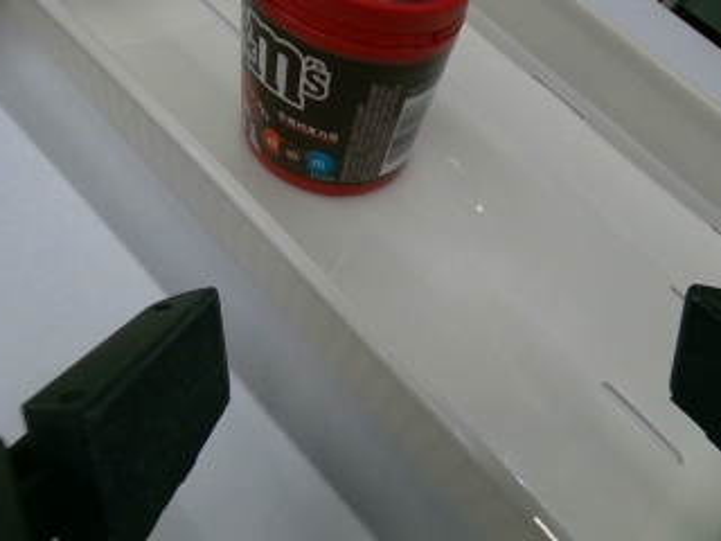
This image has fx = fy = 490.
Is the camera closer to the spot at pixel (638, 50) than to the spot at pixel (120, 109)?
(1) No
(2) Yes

(1)

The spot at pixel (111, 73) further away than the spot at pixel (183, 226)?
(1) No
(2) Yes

(1)

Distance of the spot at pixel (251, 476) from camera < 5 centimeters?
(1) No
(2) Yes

(1)

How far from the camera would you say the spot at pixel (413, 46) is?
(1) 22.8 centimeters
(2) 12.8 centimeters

(2)

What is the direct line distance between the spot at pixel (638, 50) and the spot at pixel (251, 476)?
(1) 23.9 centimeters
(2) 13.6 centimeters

(1)

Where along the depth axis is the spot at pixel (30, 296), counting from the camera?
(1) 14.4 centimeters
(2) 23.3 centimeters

(1)

